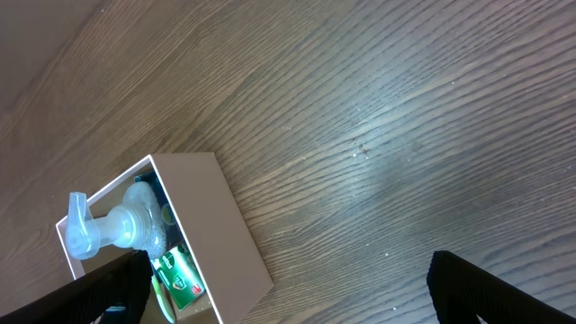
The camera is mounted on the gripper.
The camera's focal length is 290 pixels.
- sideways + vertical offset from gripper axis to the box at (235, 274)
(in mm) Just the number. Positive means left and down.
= [54, 165]
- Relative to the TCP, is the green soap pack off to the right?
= No
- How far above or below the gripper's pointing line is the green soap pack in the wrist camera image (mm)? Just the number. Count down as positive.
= 216
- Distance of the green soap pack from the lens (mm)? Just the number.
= 379
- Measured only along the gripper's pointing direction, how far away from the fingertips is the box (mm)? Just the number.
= 157
